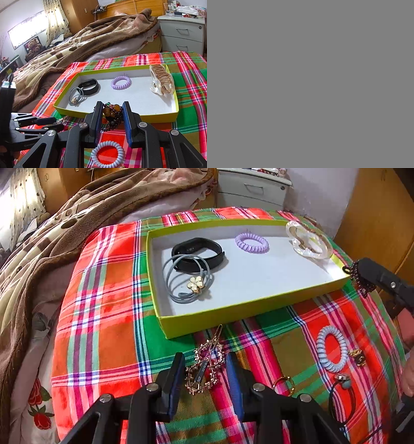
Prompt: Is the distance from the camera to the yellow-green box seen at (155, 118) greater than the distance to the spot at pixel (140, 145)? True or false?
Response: True

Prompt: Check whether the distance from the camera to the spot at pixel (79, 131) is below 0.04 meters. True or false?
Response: False

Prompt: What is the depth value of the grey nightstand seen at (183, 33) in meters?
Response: The camera is 0.553 meters from the grey nightstand seen at (183, 33).

